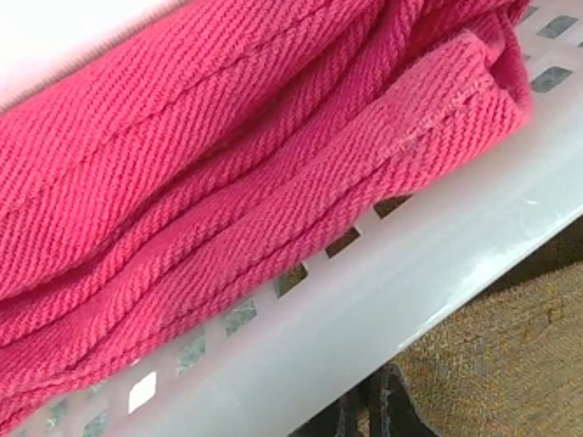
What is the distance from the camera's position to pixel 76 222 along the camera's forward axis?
123 mm

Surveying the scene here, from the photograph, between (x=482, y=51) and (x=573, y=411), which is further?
(x=573, y=411)

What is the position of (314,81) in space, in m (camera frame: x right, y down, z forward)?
(0.004, -0.023, 0.118)

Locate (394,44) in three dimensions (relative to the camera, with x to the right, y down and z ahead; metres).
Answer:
(0.016, -0.027, 0.110)

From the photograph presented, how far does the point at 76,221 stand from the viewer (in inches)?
4.85

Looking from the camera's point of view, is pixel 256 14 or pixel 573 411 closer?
pixel 256 14

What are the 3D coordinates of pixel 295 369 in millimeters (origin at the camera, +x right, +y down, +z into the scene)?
(1, 23, 103)

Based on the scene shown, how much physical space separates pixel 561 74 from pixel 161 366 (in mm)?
80

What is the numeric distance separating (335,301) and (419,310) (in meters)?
0.01

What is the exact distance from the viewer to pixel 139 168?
11.8cm

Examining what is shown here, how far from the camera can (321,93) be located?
0.387 feet

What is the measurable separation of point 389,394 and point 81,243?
6.0 centimetres

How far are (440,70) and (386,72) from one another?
1.6 centimetres

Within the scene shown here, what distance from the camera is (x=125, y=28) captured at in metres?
0.12

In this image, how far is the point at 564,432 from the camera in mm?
184

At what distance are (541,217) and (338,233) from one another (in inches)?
1.20

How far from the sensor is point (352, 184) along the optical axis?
102 mm

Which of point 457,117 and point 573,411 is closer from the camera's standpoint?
point 457,117

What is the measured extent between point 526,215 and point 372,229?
0.02 meters

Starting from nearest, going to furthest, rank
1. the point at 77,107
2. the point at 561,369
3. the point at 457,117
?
the point at 457,117, the point at 77,107, the point at 561,369

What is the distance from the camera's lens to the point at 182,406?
0.346ft

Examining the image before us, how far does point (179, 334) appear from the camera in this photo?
0.12 m

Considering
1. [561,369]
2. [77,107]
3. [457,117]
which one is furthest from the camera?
[561,369]
